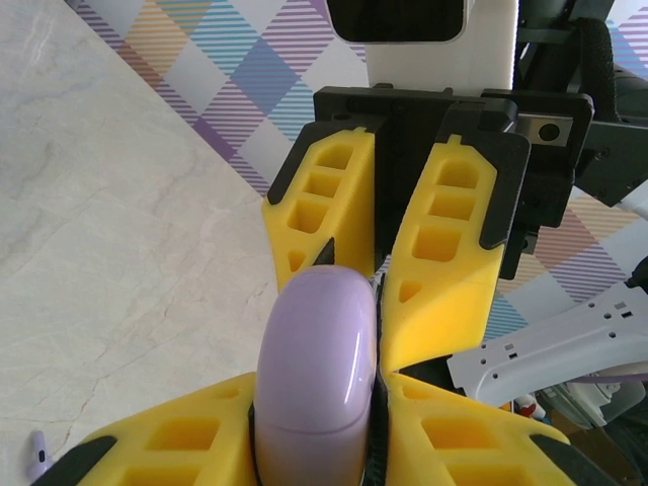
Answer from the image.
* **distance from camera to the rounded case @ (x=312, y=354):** 6 cm
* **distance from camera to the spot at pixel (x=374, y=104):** 14 cm
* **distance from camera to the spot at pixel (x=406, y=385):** 8 cm
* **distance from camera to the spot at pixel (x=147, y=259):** 43 cm
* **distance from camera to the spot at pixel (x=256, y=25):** 62 cm
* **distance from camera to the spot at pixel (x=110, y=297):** 37 cm
